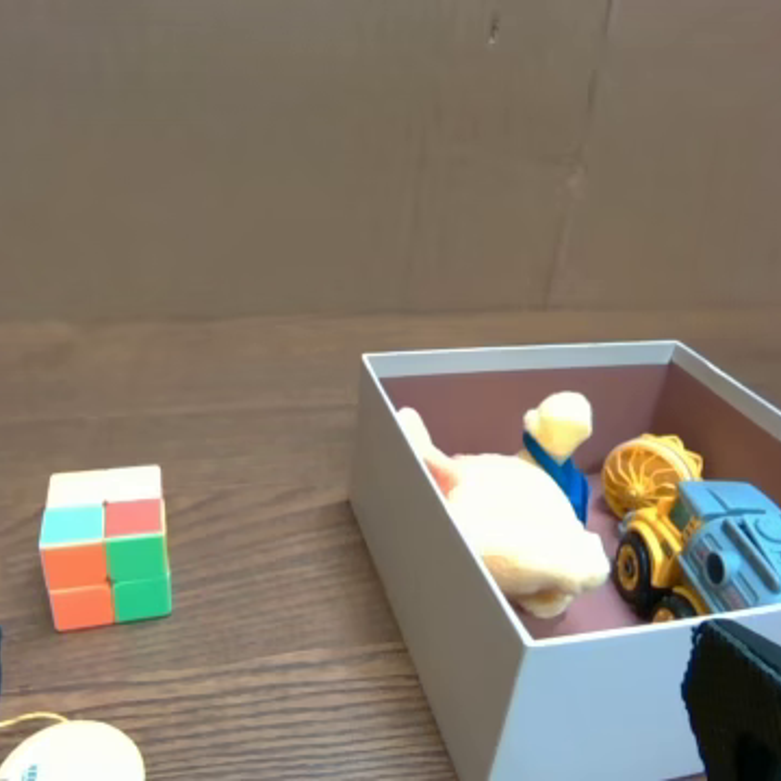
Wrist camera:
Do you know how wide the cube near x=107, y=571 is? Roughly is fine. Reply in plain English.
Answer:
To grasp the cube near x=107, y=571, the gripper must open about 2 inches.
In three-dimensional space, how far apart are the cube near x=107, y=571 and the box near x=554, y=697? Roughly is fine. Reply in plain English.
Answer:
The vector from the cube near x=107, y=571 to the box near x=554, y=697 has a length of 7 inches.
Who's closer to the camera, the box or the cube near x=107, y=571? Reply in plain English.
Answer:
In the depth comparison of the box and the cube near x=107, y=571, the closer one is the box.
